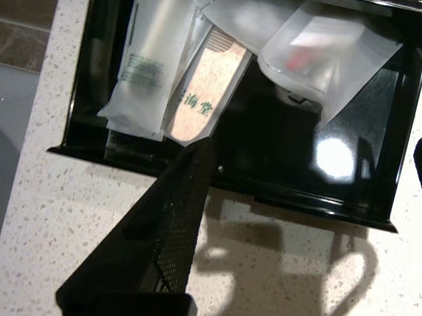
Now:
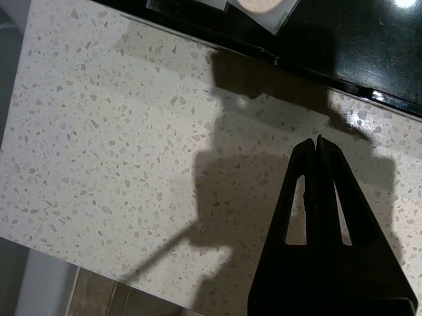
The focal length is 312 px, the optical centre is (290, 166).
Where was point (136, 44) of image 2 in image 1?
[102, 168]
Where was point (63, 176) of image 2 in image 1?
[45, 276]
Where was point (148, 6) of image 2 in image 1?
[107, 143]
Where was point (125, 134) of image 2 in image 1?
[95, 236]
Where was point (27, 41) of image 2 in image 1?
[19, 173]
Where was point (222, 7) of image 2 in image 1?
[160, 139]
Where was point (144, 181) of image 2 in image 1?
hidden
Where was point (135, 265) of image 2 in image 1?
out of view
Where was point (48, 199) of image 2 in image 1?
[32, 297]
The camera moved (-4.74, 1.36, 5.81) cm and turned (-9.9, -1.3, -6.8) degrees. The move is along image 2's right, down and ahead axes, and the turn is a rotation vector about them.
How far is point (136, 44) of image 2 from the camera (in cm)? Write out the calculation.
Match in image 1: (102, 168)
Lens distortion: small
Without the rotation = (102, 168) rotated by (9.9, 1.3, 6.8) degrees = (112, 92)
Shift in y = 92 - 44 = 48 px
Pixels from centre = 92 - 166 = -74 px
Depth = (focal length × move down - pixels from centre × move ahead) / shift = (312 × 1.36 - (-74) × 5.81) / 48 = (424.32 - (-429.94)) / 48 = 854.26 / 48 = 17.8 cm
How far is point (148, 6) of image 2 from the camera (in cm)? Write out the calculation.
Match in image 1: (107, 143)
Lens distortion: small
Without the rotation = (107, 143) rotated by (9.9, 1.3, 6.8) degrees = (118, 66)
Shift in y = 66 - 6 = 60 px
Pixels from centre = 66 - 166 = -100 px
Depth = (focal length × move down - pixels from centre × move ahead) / shift = (312 × 1.36 - (-100) × 5.81) / 60 = (424.32 - (-581)) / 60 = 1005.32 / 60 = 16.8 cm
